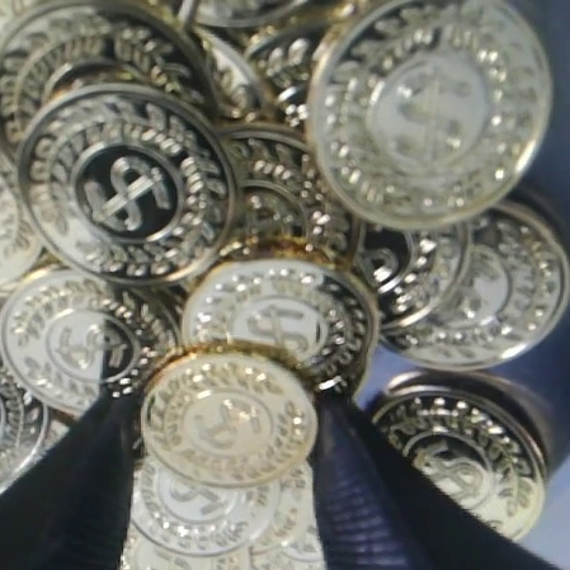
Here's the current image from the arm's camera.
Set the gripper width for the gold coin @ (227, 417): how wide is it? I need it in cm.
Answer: 3.2cm
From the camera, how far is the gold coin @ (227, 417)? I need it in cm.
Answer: 11.5cm
